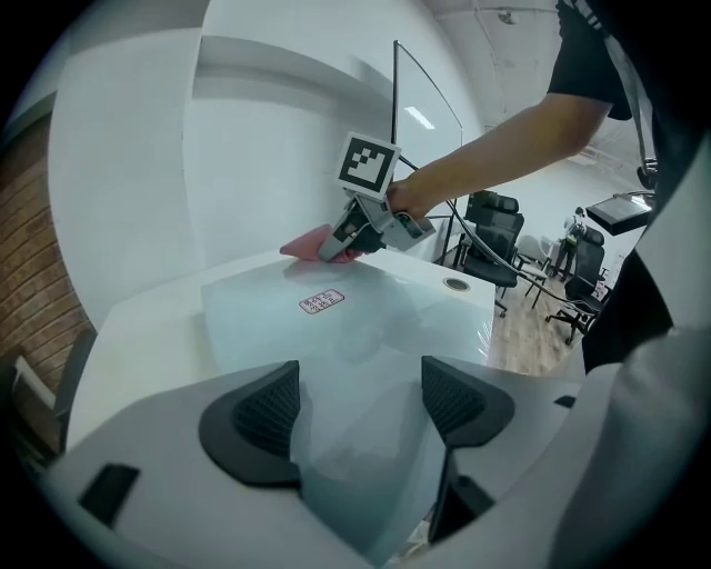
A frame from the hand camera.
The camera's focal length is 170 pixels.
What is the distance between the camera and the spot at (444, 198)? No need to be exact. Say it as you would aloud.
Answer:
Twenty centimetres
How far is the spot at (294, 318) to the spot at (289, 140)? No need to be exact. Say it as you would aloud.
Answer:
Seventy-eight centimetres
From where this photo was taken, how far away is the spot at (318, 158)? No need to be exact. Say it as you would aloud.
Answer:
Sixty-seven centimetres
